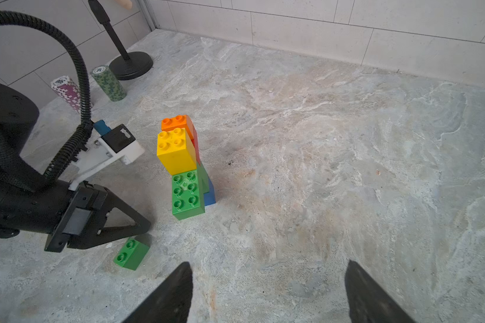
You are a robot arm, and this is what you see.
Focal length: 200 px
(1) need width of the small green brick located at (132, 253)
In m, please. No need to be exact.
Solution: 0.03
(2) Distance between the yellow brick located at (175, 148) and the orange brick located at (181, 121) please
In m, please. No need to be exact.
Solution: 0.05
